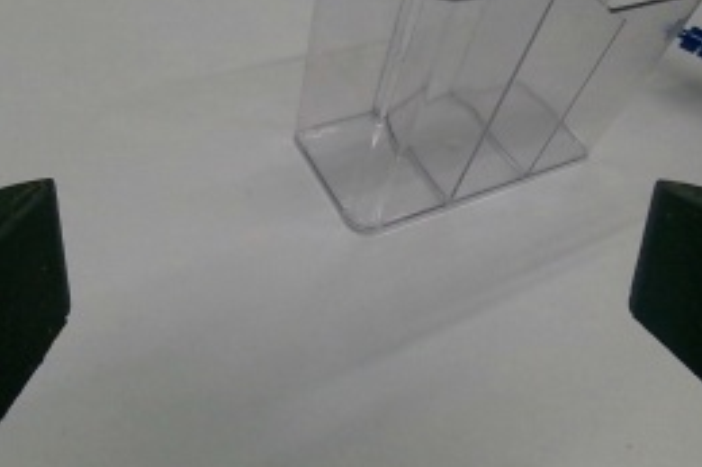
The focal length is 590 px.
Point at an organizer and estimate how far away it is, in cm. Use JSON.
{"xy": [503, 9], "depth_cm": 15.6}
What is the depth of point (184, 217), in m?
0.217
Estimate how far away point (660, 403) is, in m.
0.195
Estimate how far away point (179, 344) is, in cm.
18.6
